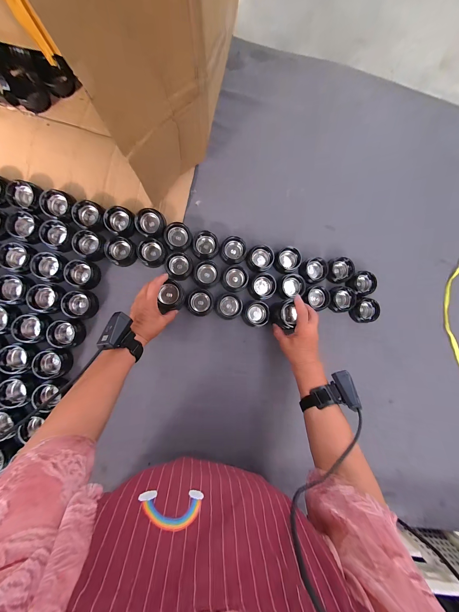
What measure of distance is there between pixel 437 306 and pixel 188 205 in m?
0.79

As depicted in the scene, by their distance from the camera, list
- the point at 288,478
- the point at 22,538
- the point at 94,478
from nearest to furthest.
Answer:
the point at 22,538
the point at 94,478
the point at 288,478

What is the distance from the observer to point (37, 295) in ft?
1.60

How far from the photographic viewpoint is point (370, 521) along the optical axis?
0.859ft

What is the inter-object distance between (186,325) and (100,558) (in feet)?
1.30

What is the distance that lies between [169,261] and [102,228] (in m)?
0.17

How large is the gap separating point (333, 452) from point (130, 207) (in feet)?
2.17

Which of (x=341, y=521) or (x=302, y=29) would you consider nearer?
(x=341, y=521)

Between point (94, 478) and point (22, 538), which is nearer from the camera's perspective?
point (22, 538)

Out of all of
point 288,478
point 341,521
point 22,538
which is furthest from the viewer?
point 288,478

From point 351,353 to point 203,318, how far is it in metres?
0.44

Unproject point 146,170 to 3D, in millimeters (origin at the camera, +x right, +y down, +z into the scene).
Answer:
(-154, -251, 411)

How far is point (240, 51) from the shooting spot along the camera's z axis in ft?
1.95

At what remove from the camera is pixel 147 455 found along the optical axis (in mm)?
520

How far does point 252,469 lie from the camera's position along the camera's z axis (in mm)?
553

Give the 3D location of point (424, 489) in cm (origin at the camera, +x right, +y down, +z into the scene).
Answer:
(53.6, 50.5, 60.8)

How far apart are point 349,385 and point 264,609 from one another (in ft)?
1.13

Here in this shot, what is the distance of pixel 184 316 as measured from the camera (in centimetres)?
53.3

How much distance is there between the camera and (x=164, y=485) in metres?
0.24

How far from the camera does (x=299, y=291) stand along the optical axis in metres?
0.57

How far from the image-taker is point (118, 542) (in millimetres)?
184

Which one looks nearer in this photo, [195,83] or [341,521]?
[341,521]

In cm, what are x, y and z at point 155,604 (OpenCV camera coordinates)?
(-5.2, 20.9, 15.5)
